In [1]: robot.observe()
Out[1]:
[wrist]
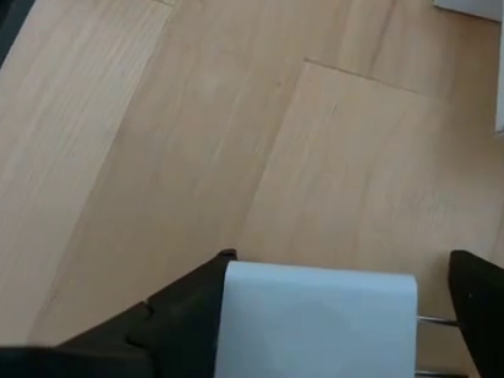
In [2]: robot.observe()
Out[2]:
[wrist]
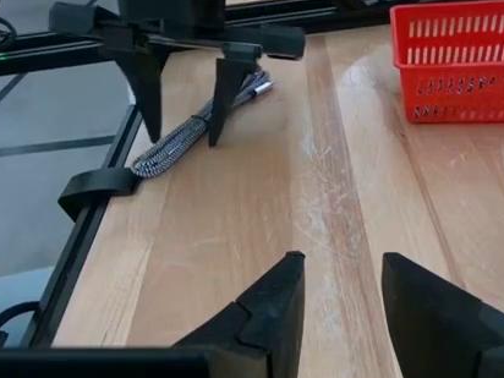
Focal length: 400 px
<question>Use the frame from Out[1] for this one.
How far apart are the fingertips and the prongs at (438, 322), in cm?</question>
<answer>2.9 centimetres.</answer>
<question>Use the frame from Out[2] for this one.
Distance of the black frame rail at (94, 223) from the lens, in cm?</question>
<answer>27.8 centimetres.</answer>
